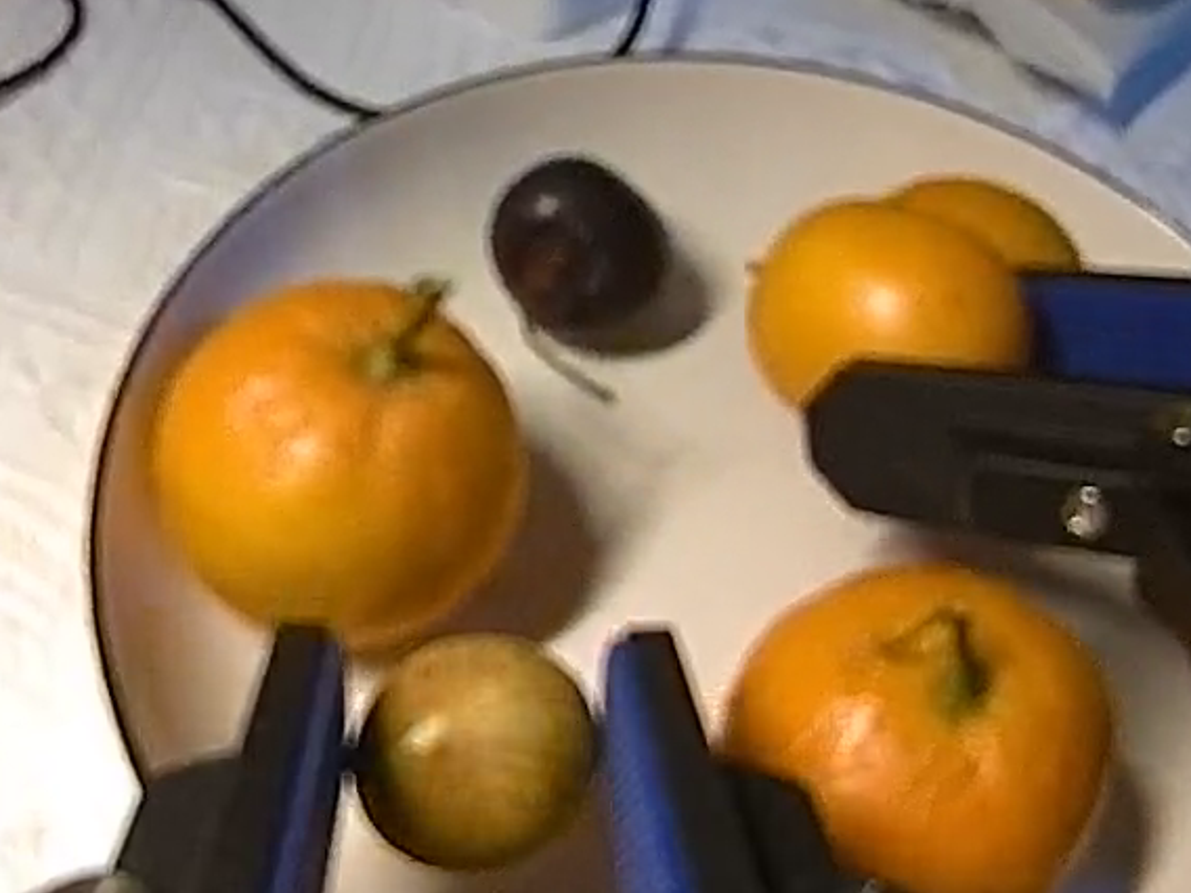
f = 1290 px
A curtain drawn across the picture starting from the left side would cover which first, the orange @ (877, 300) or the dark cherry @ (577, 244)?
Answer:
the dark cherry
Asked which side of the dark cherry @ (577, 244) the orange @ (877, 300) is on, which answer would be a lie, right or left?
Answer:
left
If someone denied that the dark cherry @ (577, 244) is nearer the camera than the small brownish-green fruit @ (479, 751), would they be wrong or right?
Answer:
right
